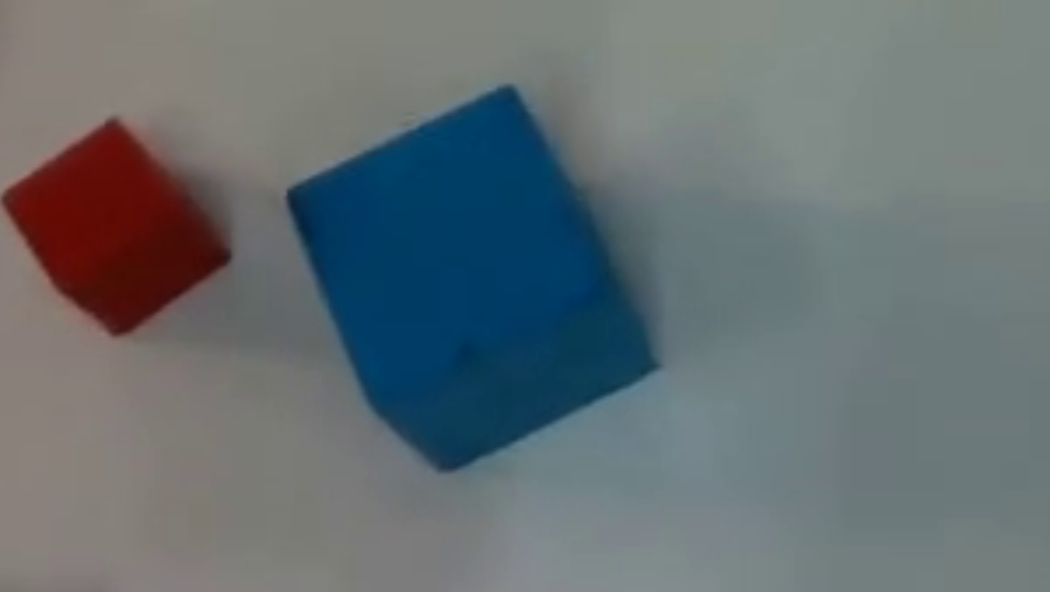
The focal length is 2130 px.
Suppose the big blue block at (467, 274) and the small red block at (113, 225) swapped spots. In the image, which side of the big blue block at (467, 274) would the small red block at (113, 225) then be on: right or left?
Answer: right
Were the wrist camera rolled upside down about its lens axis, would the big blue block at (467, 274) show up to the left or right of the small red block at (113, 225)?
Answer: left
